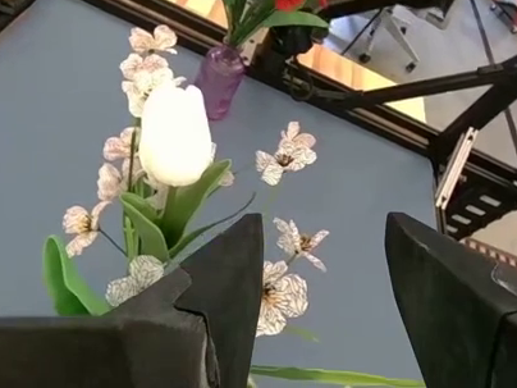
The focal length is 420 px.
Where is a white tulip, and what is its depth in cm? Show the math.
Pixel: (177, 131)
Edges: (175, 86), (175, 186)
Size in pixels = 186 − 86 = 100 px
True size ≈ 4.5 cm
Distance from the camera = focal length × true size / size in pixels = 420 × 4.5 / 100 = 18.9 cm
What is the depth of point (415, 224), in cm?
9.7
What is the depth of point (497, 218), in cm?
91.0
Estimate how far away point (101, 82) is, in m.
0.579
